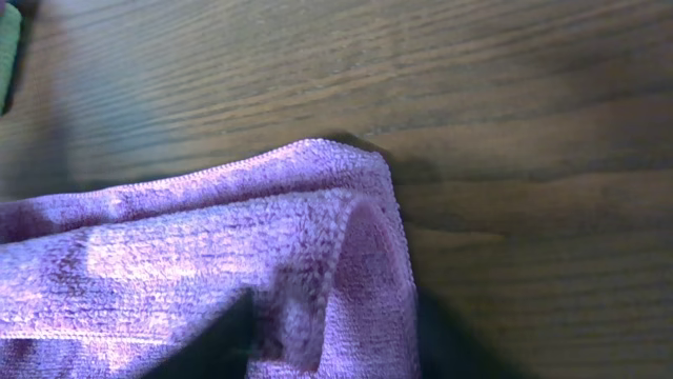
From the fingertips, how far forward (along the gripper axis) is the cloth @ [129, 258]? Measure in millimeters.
49 mm.
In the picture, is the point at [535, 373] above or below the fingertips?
Below.
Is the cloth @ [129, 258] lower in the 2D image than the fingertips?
No.
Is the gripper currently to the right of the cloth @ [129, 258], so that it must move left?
Yes.
